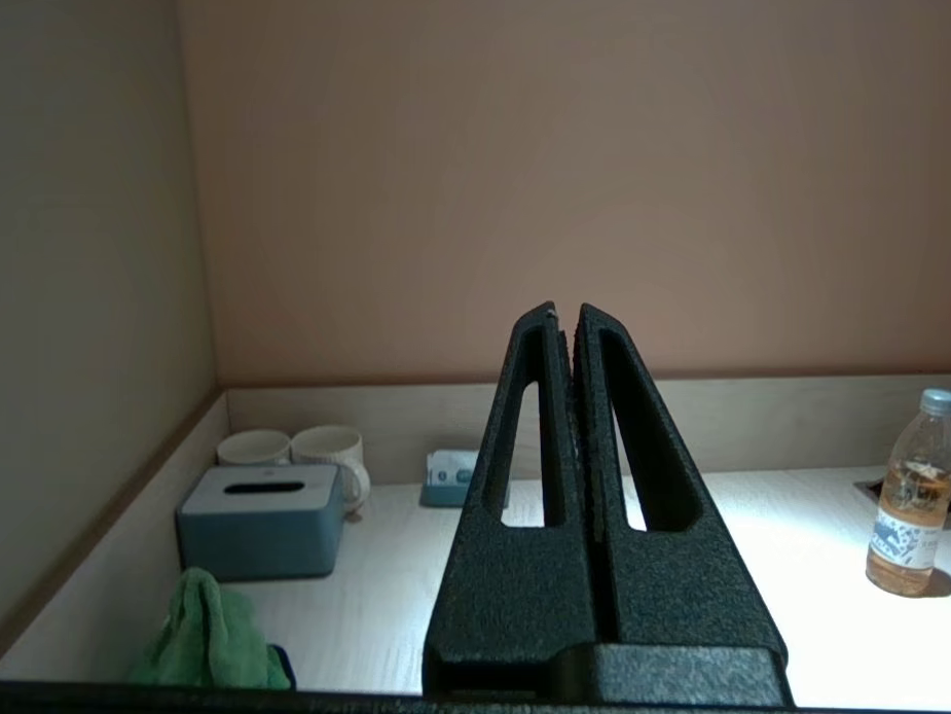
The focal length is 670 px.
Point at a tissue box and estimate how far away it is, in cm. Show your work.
Position in the image: (260, 516)
Endpoints: (259, 467), (261, 579)
Size in pixels = sqrt((261 - 259)^2 + (579 - 467)^2) = 112 px
Real size ≈ 12.6 cm
Depth = focal length * real size / size in pixels = 670 * 12.6 / 112 = 75.4 cm
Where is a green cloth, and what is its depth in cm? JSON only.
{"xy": [210, 650], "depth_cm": 55.9}
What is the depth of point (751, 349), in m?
0.991
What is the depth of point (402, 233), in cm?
86.8
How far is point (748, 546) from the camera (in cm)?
82.8
